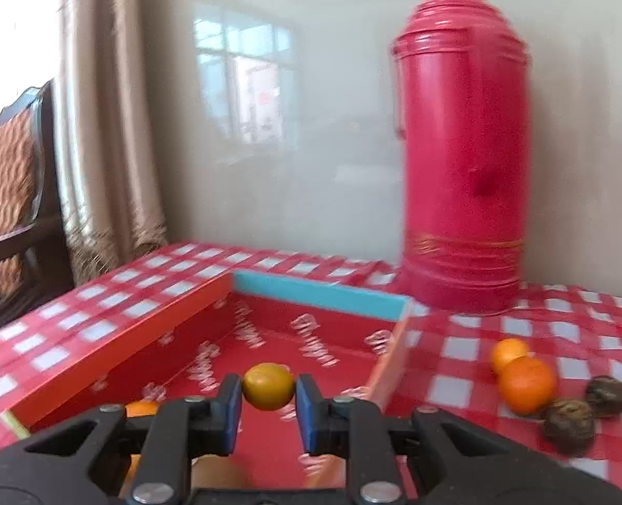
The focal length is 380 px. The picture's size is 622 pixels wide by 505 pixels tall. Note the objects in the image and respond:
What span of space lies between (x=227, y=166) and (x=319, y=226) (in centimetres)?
19.1

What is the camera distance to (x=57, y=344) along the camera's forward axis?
0.32m

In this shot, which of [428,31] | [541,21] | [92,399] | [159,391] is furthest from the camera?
[541,21]

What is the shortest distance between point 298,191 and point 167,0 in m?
0.46

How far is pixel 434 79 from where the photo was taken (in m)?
0.33

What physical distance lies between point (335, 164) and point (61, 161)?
0.49 metres

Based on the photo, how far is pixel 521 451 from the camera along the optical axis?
6.3 centimetres

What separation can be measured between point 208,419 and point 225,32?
0.64 metres

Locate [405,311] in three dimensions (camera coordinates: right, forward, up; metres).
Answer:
(0.067, 0.264, -0.041)

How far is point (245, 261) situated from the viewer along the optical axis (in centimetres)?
54.3

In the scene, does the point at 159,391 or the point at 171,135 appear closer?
the point at 159,391

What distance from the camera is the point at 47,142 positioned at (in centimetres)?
65.8

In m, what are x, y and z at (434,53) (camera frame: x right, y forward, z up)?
(0.120, 0.315, 0.189)

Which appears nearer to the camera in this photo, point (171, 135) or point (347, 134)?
point (347, 134)

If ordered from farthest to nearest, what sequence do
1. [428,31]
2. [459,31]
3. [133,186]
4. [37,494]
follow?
[133,186], [428,31], [459,31], [37,494]

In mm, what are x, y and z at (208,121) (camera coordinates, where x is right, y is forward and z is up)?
(-172, 625, 230)

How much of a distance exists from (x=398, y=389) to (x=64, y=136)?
0.68 metres

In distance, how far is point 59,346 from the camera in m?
0.32

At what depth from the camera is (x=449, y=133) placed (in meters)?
0.33

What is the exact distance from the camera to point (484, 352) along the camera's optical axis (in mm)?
307

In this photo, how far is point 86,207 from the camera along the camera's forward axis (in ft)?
1.95

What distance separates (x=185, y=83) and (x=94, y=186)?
9.75 inches

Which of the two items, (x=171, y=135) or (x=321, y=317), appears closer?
(x=321, y=317)
